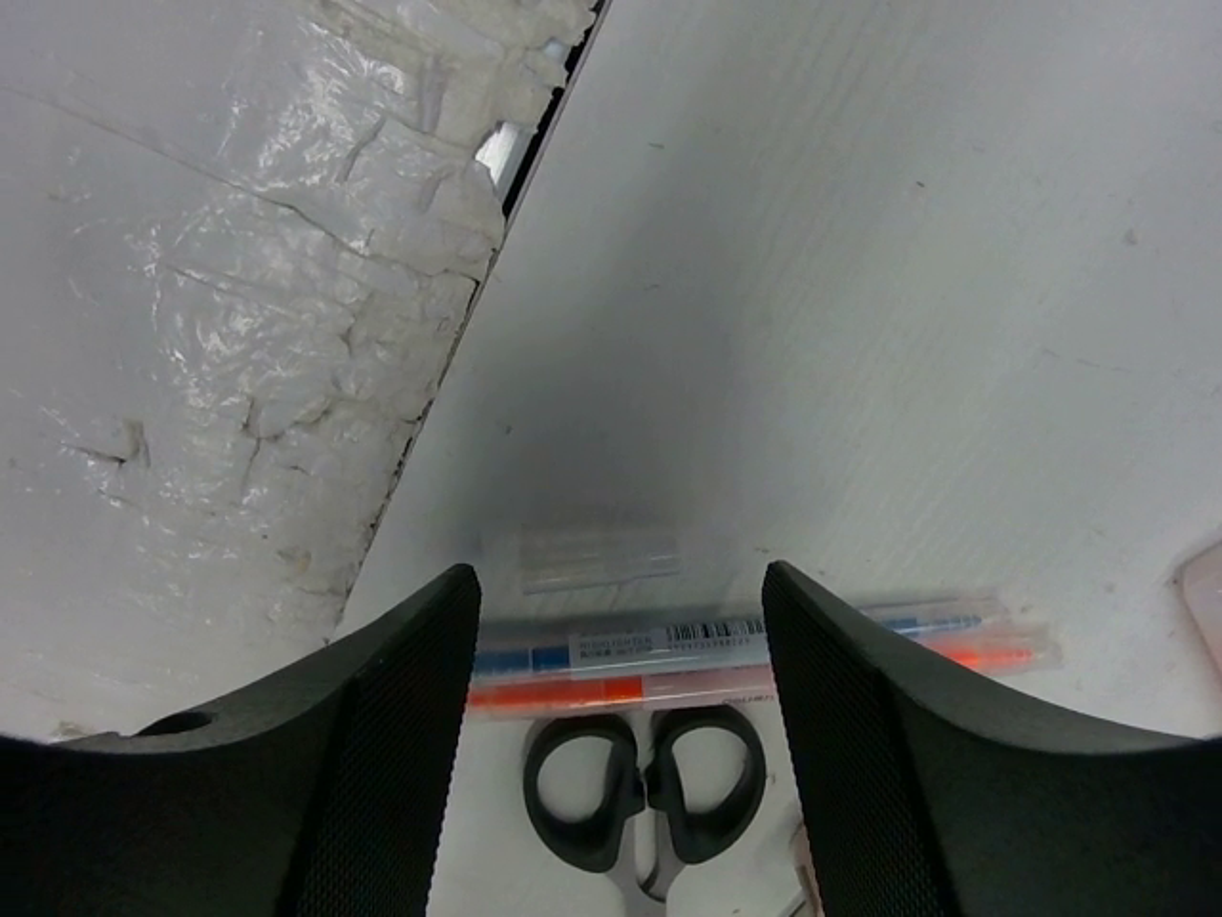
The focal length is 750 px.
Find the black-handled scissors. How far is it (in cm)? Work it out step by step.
Pixel: (596, 845)
Edges: (531, 822), (758, 806)
Span in pixels = √((758 - 531)² + (822 - 806)²) = 228 px
Actual span ≈ 5.6 cm
Depth = focal length × actual span / span in pixels = 750 × 5.6 / 228 = 18.4 cm
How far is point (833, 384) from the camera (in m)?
0.149
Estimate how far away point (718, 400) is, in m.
0.148
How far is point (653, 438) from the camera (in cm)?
15.0
